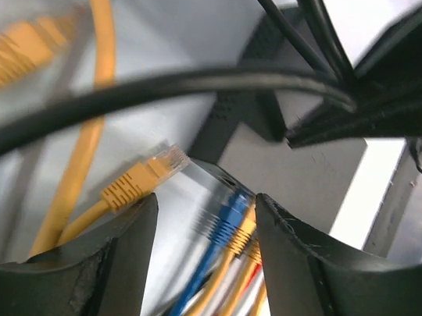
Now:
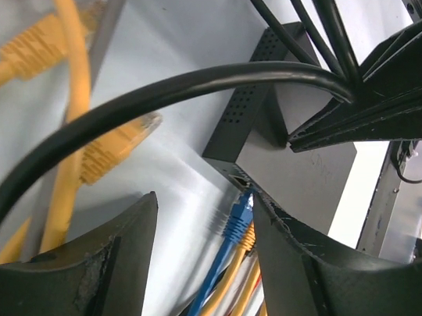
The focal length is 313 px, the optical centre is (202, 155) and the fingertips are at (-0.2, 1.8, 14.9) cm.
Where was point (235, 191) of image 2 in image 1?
[225, 191]
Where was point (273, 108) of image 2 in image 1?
[269, 99]
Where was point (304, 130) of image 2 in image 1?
[300, 125]
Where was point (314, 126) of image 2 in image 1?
[311, 121]
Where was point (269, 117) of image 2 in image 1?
[263, 109]
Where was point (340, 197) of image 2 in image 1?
[346, 194]
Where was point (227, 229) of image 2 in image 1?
[212, 231]
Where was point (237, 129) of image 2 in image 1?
[227, 125]
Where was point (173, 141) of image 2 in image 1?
[153, 136]
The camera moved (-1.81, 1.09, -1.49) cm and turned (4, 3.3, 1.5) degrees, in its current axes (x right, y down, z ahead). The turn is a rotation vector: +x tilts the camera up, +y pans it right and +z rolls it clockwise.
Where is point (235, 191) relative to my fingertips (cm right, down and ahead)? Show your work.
In image 1: (225, 191)
Lens distortion: small
Corrected for the turn = (225, 191) rotated by (-4, -3.3, -1.5) degrees = (208, 213)
Disparity in x = 208 − 235 = -27 px
Pixels from centre = 208 − 202 = 6 px
Depth = (focal length × move right − pixels from centre × move ahead) ÷ disparity = (313 × (-1.81) − 6 × (-1.49)) ÷ (-27) = (-566.53 − (-8.94)) ÷ (-27) = -557.59 ÷ (-27) = 20.7 cm
Right of the camera = (x − centre x) × depth ÷ focal length = (235 − 202) × 20.7 ÷ 313 = 2.2 cm
Down from the camera = (y − centre y) × depth ÷ focal length = (191 − 155) × 20.7 ÷ 313 = 2.4 cm
From the fingertips = (right, down, depth) − fingertips = (2.2, 2.4, 20.7) − (-0.2, 1.8, 14.9) = (2.4, 0.6, 5.8) cm
Between the fingers? no
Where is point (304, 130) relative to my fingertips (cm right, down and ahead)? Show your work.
In image 1: (300, 125)
Lens distortion: small
Corrected for the turn = (300, 125) rotated by (-4, -3.3, -1.5) degrees = (280, 145)
Disparity in x = 280 − 304 = -24 px
Pixels from centre = 280 − 202 = 78 px
Depth = (focal length × move right − pixels from centre × move ahead) ÷ disparity = (313 × (-1.81) − 78 × (-1.49)) ÷ (-24) = (-566.53 − (-116.22)) ÷ (-24) = -450.31 ÷ (-24) = 18.8 cm
Right of the camera = (x − centre x) × depth ÷ focal length = (304 − 202) × 18.8 ÷ 313 = 6.1 cm
Down from the camera = (y − centre y) × depth ÷ focal length = (130 − 155) × 18.8 ÷ 313 = -1.5 cm
From the fingertips = (right, down, depth) − fingertips = (6.1, -1.5, 18.8) − (-0.2, 1.8, 14.9) = (6.3, -3.3, 3.9) cm
Between the fingers? no
